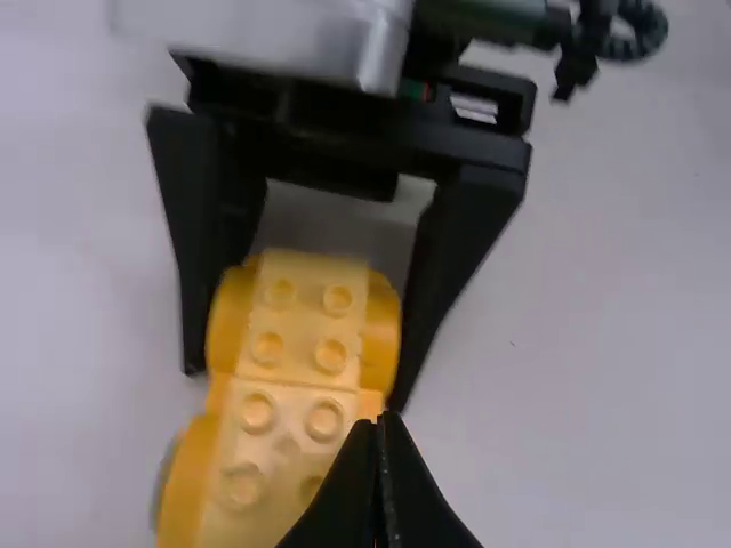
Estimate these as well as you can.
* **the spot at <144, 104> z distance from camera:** 20.9 centimeters
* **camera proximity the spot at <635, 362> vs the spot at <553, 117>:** The spot at <635, 362>
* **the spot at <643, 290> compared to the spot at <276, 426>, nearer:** The spot at <276, 426>
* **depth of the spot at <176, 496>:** 10.0 centimeters
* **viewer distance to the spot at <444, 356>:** 16.9 centimeters
